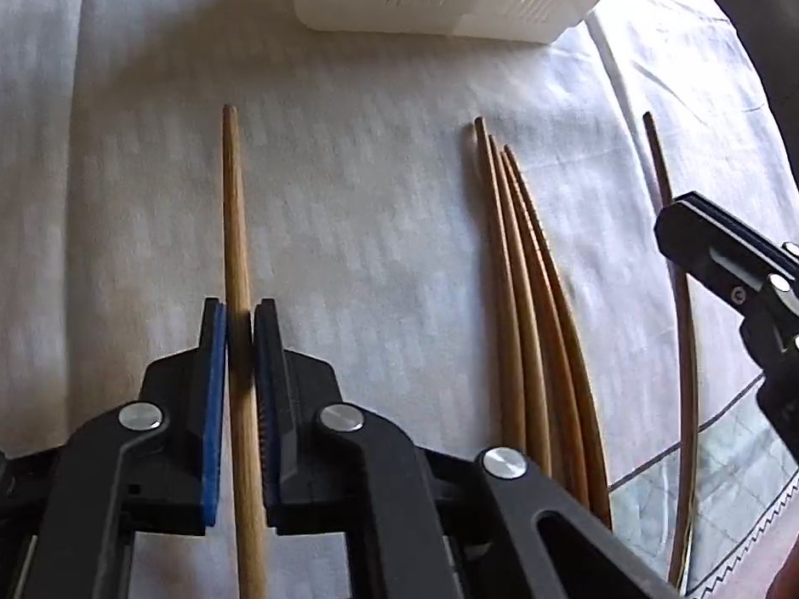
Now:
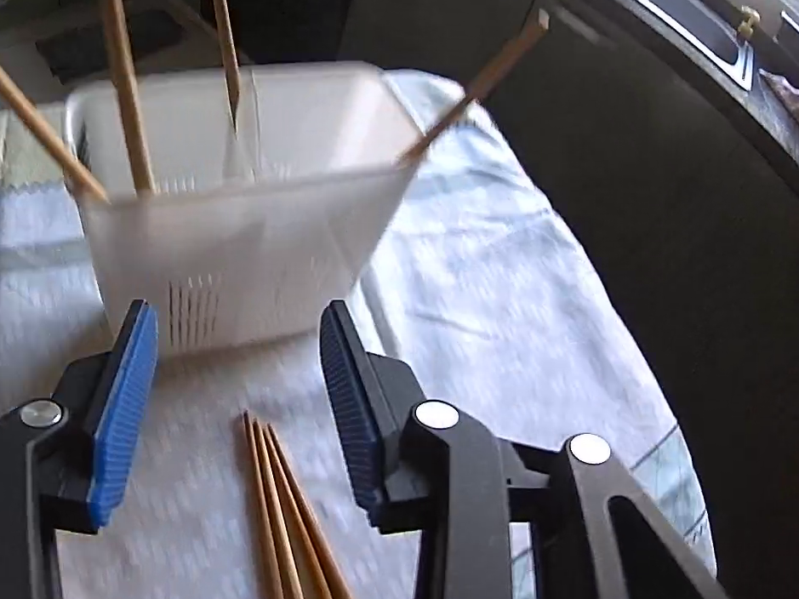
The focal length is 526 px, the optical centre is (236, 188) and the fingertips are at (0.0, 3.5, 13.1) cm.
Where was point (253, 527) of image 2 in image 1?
[490, 304]
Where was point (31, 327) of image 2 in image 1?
out of view
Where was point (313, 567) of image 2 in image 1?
[562, 378]
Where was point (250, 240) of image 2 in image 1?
out of view
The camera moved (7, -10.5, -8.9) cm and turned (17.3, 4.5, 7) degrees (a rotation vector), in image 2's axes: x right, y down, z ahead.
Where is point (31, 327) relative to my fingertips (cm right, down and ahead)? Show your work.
Same point in image 1: out of view, so can't triangulate
Depth by eye ≈ 30.0 cm
Right of the camera ≈ -12.7 cm
Down from the camera ≈ 8.6 cm
Offset = (right, down, depth) - fingertips = (-12.7, 8.6, 30.0) - (0.0, 3.5, 13.1) = (-12.7, 5.1, 16.9) cm
Between the fingers? no
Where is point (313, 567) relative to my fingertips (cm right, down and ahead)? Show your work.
Same point in image 1: (562, 378)
Lens distortion: too large to triangulate
Depth by eye ≈ 21.9 cm
Right of the camera ≈ 4.0 cm
Down from the camera ≈ 19.8 cm
Offset = (right, down, depth) - fingertips = (4.0, 19.8, 21.9) - (0.0, 3.5, 13.1) = (4.0, 16.3, 8.8) cm
Between the fingers? no
